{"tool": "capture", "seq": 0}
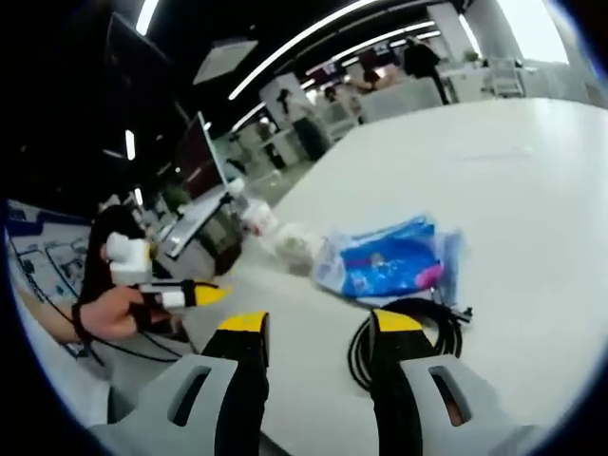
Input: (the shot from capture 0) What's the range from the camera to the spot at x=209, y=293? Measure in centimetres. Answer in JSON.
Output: {"estimate_cm": 24.7}
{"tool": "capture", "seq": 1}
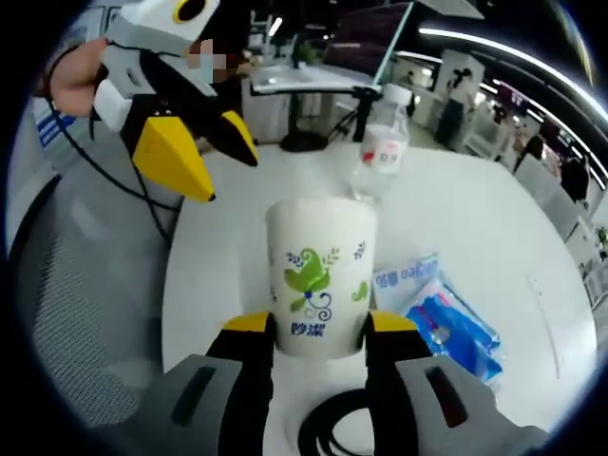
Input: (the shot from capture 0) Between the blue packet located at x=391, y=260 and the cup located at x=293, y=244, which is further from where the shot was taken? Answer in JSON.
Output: {"estimate": "cup"}
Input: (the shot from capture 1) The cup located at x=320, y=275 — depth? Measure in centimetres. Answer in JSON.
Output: {"estimate_cm": 9.0}
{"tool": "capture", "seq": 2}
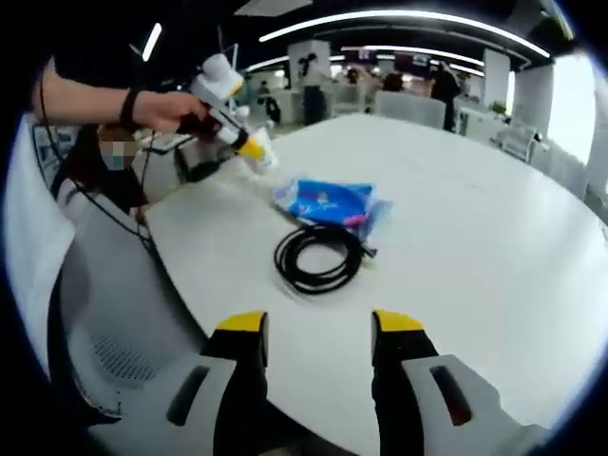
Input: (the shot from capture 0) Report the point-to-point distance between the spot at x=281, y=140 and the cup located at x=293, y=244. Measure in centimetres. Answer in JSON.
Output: {"estimate_cm": 392.8}
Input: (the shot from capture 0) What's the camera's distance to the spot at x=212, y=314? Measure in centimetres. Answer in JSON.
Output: {"estimate_cm": 36.4}
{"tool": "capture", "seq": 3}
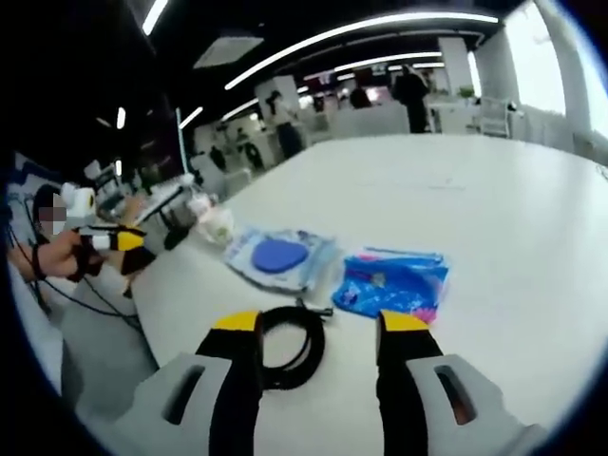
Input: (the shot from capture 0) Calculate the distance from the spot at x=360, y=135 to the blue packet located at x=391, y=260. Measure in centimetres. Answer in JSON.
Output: {"estimate_cm": 77.4}
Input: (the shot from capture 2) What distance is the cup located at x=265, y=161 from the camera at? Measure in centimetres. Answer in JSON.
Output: {"estimate_cm": 35.7}
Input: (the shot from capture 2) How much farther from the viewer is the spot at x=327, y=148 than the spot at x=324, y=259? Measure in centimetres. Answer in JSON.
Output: {"estimate_cm": 33.1}
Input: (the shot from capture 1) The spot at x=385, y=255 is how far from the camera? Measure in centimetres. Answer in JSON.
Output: {"estimate_cm": 23.7}
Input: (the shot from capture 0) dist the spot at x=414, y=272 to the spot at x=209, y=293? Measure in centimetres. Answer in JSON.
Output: {"estimate_cm": 27.2}
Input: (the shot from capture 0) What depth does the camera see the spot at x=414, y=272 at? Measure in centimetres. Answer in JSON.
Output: {"estimate_cm": 21.1}
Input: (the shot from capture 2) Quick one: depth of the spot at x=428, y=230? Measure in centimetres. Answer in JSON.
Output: {"estimate_cm": 29.6}
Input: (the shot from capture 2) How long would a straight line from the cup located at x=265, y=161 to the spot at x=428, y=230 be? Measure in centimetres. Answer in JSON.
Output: {"estimate_cm": 31.4}
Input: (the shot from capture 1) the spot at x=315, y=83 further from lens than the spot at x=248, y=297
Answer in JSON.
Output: {"estimate": true}
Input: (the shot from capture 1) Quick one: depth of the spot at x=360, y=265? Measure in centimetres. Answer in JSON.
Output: {"estimate_cm": 9.9}
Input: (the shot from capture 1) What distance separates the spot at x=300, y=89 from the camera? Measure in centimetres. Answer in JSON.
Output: {"estimate_cm": 31.0}
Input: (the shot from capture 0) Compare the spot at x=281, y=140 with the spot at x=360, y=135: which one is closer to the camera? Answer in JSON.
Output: {"estimate": "spot at x=360, y=135"}
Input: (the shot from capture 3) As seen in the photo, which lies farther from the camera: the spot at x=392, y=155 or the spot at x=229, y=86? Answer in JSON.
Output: {"estimate": "spot at x=229, y=86"}
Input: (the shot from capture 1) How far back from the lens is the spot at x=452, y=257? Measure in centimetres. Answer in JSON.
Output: {"estimate_cm": 24.2}
